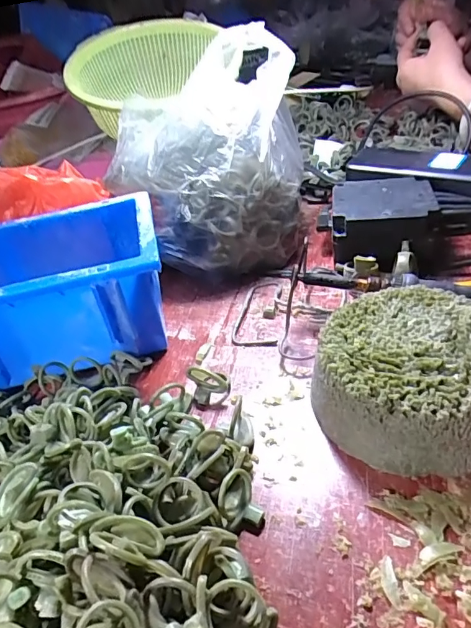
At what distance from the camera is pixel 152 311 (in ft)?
1.005

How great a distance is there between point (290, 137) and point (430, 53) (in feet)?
0.925

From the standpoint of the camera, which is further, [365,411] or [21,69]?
[21,69]

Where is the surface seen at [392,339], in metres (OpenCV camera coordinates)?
(0.082, 0.013, 0.238)

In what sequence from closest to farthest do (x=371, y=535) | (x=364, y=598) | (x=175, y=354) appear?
(x=364, y=598), (x=371, y=535), (x=175, y=354)

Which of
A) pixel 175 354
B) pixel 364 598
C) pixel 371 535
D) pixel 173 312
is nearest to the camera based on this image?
pixel 364 598

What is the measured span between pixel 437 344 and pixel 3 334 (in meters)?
0.260

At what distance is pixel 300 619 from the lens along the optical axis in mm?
183

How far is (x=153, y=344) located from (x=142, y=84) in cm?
40.2

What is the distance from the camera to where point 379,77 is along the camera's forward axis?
82.0 cm

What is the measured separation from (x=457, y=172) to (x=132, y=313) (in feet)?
0.950

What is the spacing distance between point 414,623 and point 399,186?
0.311m

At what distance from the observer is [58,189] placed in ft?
1.192

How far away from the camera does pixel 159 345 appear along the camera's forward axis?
32.3 centimetres

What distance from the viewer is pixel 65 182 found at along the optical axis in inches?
14.33

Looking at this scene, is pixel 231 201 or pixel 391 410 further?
pixel 231 201

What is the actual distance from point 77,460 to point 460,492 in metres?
0.184

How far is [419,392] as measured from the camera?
0.212 metres

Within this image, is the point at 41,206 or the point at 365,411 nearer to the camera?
the point at 365,411

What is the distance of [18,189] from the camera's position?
13.95 inches

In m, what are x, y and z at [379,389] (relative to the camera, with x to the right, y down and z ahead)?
(0.068, 0.036, 0.217)

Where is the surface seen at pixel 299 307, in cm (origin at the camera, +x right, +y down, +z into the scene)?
(4.8, -0.5, 34.4)

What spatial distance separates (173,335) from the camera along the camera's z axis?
0.344m
